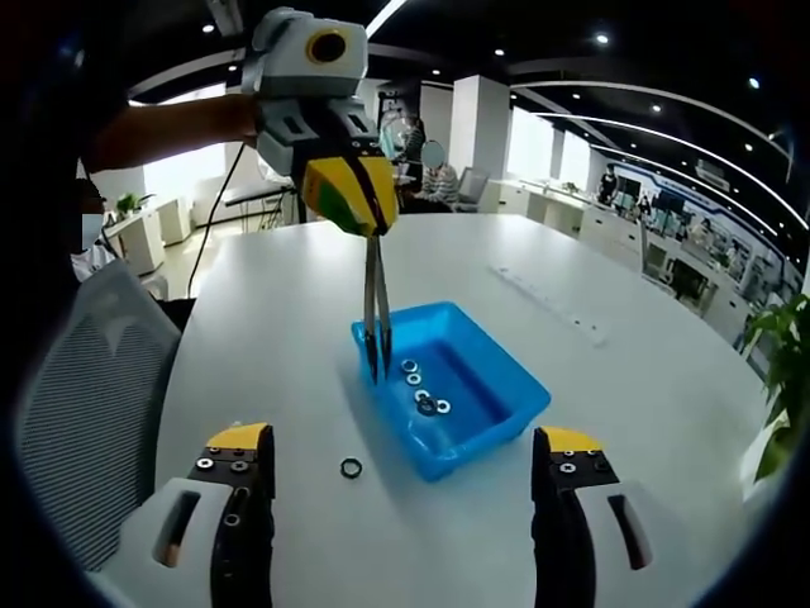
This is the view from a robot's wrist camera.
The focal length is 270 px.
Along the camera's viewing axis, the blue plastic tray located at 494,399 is 0.246 metres out.
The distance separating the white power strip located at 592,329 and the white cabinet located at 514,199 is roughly 3.205 metres.
